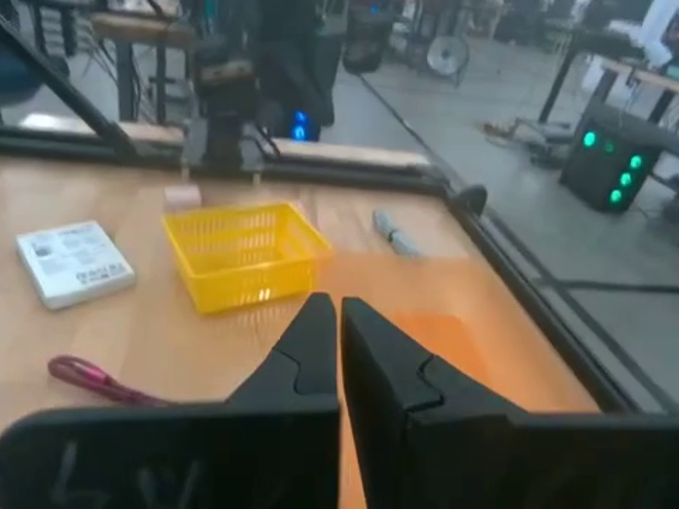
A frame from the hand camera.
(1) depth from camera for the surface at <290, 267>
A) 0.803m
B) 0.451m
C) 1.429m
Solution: B
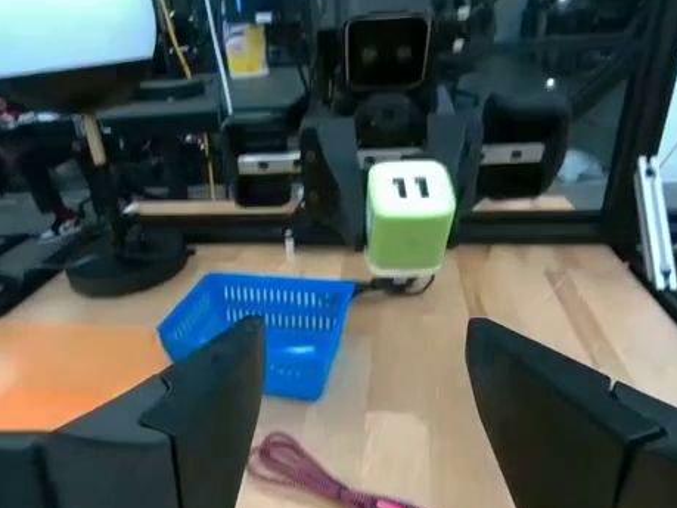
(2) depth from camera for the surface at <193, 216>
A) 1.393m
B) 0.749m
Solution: B
